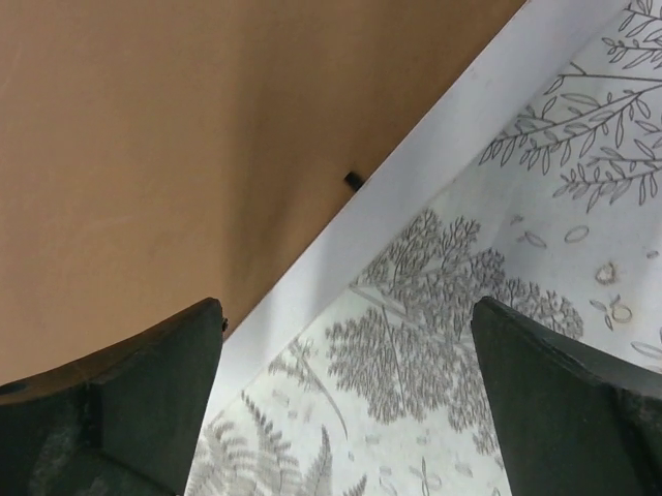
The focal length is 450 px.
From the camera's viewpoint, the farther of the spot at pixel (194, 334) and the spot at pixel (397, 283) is the spot at pixel (397, 283).
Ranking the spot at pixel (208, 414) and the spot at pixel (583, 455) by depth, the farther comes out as the spot at pixel (208, 414).
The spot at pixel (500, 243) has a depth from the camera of 5.8 inches.
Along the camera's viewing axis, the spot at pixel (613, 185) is 5.1 inches out.
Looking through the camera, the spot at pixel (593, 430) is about 2.9 inches away.
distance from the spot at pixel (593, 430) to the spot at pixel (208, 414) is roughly 6.7 inches
